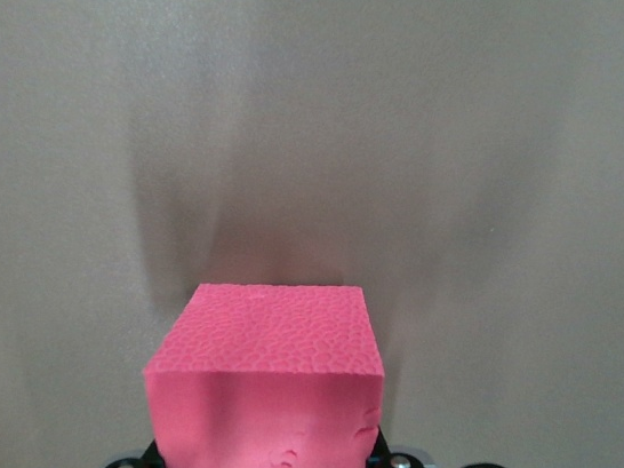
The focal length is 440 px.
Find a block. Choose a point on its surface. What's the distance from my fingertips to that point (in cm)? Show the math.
Where the fingertips would meet: pixel (274, 421), depth ≈ 16.4 cm
Block: pixel (266, 375), depth ≈ 11.1 cm
Ahead = object depth - fingertip depth = 11.1 - 16.4 = -5.3 cm
Right of the fingertips ≈ 0.2 cm
Down from the fingertips ≈ -3.1 cm
Straight-line distance = √(ahead² + right² + down²) = √((-5.3)² + 0.2² + (-3.1)²) = 6.1 cm
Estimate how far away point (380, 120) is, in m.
0.15
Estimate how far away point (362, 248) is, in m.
0.16
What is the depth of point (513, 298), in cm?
17.2
